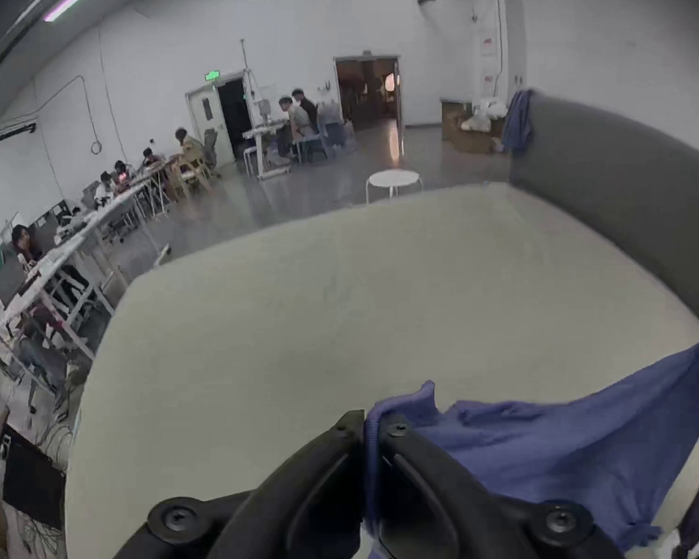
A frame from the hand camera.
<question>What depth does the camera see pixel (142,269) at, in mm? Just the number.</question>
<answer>2193</answer>
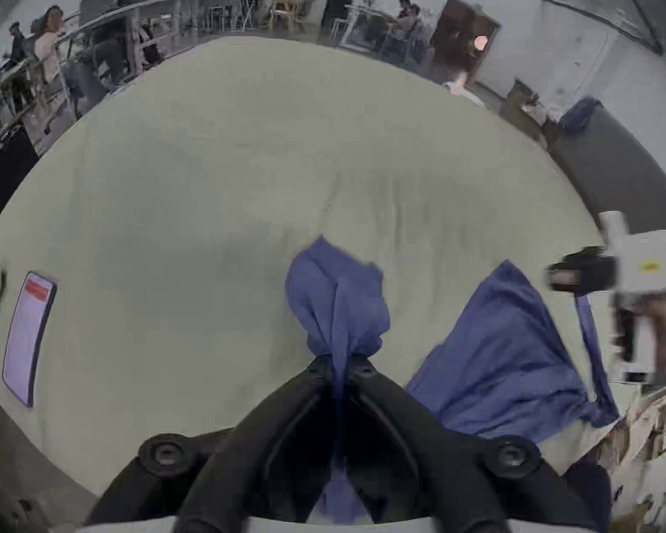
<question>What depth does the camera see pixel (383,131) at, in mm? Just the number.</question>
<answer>459</answer>
